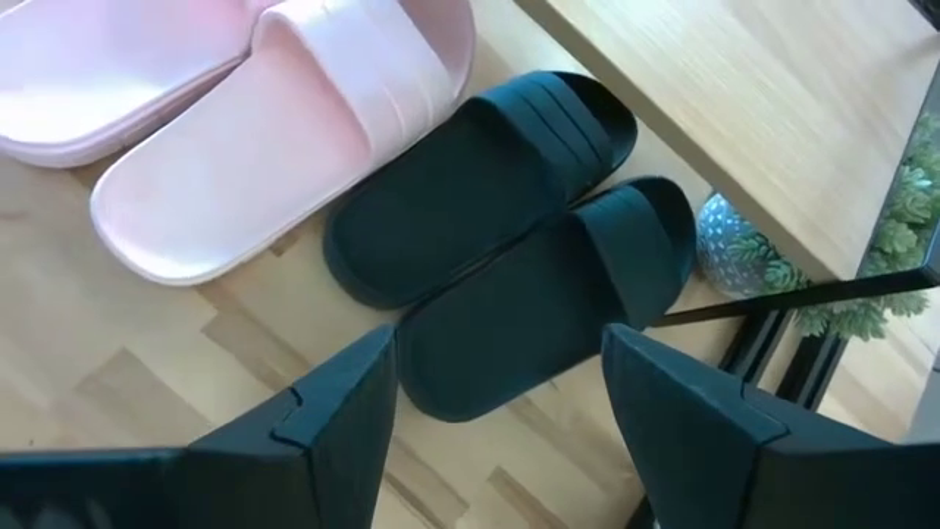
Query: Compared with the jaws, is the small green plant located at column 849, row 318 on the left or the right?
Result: Right.
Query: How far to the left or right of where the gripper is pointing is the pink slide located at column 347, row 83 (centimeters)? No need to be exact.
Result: Left: 7 cm.
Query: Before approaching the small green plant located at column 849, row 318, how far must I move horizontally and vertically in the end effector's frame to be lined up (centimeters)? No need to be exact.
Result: Right: 22 cm and down: 7 cm.
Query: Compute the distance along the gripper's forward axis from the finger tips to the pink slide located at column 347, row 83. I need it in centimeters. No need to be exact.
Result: 16 cm.
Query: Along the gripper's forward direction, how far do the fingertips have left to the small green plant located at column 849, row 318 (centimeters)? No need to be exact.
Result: 16 cm.
